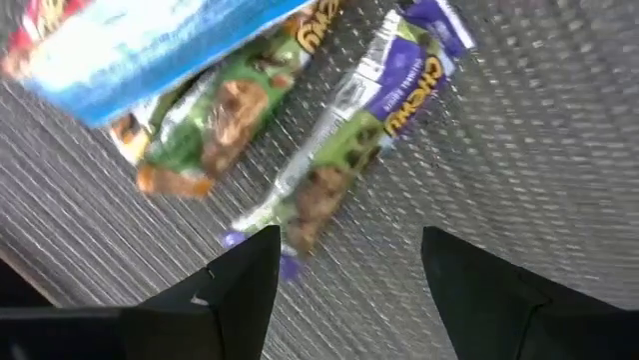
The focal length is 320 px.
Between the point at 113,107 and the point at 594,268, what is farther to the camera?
the point at 594,268

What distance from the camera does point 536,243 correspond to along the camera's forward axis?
15.8 cm

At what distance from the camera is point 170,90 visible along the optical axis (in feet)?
0.407

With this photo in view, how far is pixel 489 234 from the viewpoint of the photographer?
158 millimetres

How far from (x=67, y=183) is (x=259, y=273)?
145 mm

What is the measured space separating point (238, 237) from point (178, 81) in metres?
0.067

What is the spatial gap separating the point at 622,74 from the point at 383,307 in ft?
0.495

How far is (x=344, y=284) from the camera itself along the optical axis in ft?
0.562

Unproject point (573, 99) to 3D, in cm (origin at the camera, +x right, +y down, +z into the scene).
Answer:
(10.9, -3.6, 13.8)

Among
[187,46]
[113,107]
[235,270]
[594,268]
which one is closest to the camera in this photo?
[235,270]

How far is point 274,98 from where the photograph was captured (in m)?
0.128

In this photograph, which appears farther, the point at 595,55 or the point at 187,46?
the point at 595,55

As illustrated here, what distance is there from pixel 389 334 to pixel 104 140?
18.0 centimetres

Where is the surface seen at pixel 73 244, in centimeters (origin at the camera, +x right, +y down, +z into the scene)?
(-13.7, 3.4, 17.6)

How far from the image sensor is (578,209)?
151 mm

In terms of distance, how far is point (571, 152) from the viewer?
144mm

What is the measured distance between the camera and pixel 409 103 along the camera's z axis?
4.92 inches
